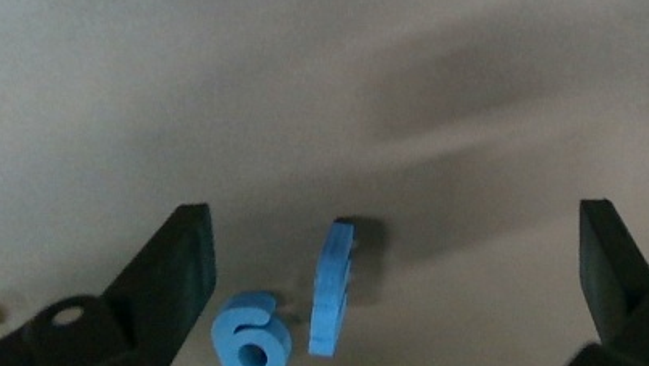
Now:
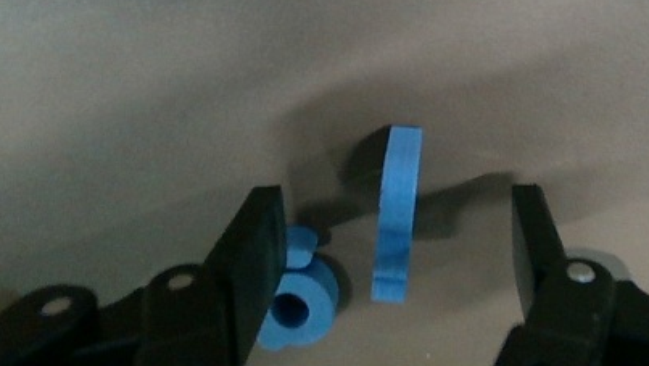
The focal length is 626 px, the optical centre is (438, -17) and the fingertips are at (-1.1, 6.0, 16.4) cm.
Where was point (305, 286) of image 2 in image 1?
[265, 340]
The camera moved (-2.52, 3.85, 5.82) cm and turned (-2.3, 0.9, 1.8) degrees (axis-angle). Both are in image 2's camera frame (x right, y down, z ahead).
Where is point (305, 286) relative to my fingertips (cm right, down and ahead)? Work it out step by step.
In image 1: (265, 340)
Lens distortion: small
Without the rotation = (265, 340) rotated by (2.3, -0.9, -1.8) degrees = (269, 314)
Parallax in x = 269 - 305 = -36 px
Pixels from centre = 269 - 438 = -169 px
Depth = (focal length × move right - pixels from centre × move ahead) / parallax = (626 × (-2.52) - (-169) × 5.82) / (-36) = (-1577.52 - (-983.58)) / (-36) = -593.94 / (-36) = 16.5 cm
Right of the camera = (x - centre x) × depth / focal length = (305 - 438) × 16.5 / 626 = -3.5 cm
Down from the camera = (y - centre y) × depth / focal length = (286 - (-17)) × 16.5 / 626 = 8.0 cm
Offset = (right, down, depth) - fingertips = (-3.5, 8.0, 16.5) - (-1.1, 6.0, 16.4) = (-2.4, 2.0, 0.1) cm
Between the fingers? no
